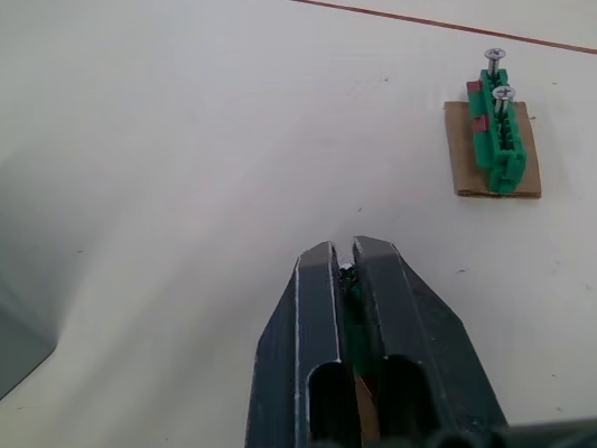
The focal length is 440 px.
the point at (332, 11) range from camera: 21 cm
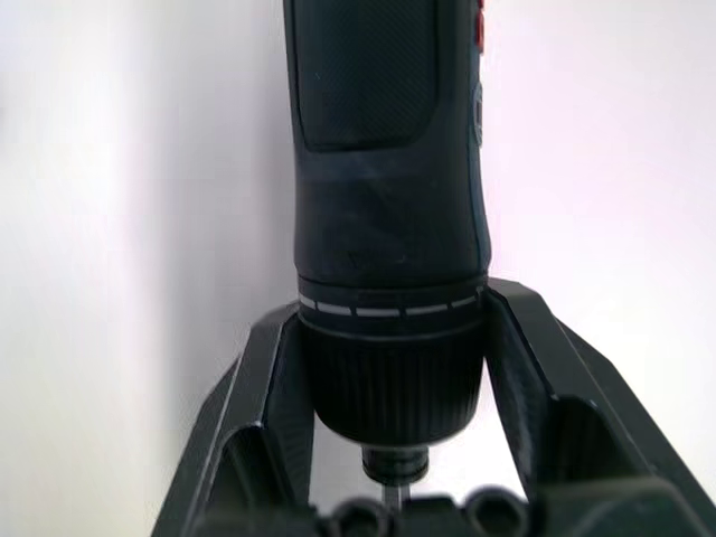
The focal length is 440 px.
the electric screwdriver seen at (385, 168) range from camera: 7 cm
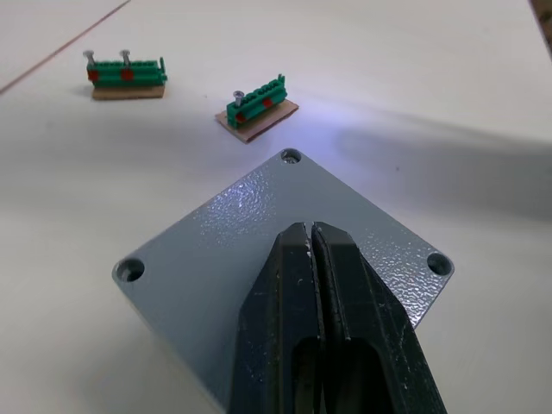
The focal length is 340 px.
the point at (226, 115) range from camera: 22 cm
